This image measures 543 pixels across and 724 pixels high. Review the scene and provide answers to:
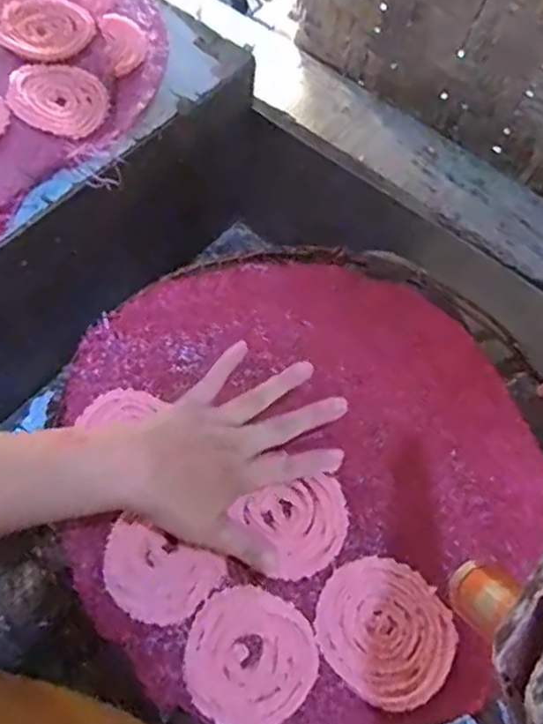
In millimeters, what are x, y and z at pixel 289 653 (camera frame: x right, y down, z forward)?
(11, 178, 424)

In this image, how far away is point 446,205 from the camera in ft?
2.503

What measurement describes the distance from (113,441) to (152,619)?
11.7cm

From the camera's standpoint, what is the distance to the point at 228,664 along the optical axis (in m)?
0.419

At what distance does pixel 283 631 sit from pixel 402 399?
7.40 inches

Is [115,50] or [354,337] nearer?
[354,337]

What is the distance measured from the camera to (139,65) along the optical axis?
615 mm

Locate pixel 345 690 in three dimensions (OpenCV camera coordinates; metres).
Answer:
(0.044, 0.196, 0.416)

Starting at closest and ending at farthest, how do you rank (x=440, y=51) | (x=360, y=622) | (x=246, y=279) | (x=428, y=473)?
(x=360, y=622)
(x=428, y=473)
(x=246, y=279)
(x=440, y=51)

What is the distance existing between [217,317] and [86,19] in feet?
1.067

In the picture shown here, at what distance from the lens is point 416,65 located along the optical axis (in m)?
0.786

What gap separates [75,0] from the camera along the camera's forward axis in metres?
0.643

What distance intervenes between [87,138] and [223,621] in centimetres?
39.7

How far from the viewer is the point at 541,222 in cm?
78.6

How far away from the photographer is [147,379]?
50.8 cm

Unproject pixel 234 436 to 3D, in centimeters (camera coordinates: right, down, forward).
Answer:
(-2.5, 4.9, 45.6)

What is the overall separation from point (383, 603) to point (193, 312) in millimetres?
253

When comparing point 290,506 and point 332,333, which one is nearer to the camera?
point 290,506

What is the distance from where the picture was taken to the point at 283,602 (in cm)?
43.9

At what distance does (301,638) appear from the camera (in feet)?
1.406

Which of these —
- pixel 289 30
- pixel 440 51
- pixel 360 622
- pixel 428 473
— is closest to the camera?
pixel 360 622

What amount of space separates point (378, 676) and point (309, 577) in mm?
70
